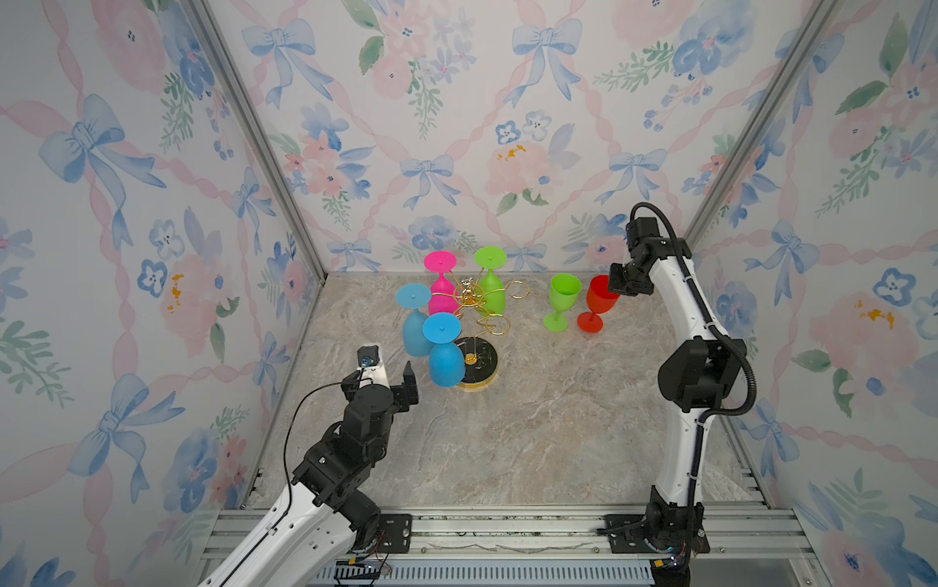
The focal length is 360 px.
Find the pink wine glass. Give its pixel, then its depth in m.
(444, 297), 0.775 m
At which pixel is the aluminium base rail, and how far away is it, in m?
(516, 545), 0.747 m
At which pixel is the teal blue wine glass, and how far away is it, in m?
(415, 297), 0.773 m
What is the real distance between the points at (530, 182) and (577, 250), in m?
0.305
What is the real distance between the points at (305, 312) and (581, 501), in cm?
96.6
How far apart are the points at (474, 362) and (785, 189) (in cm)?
83.0
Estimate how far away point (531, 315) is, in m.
1.129
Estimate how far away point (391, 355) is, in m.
1.034
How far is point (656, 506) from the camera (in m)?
0.684
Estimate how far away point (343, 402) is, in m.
0.944
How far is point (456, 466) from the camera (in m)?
0.849
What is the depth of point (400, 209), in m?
1.075
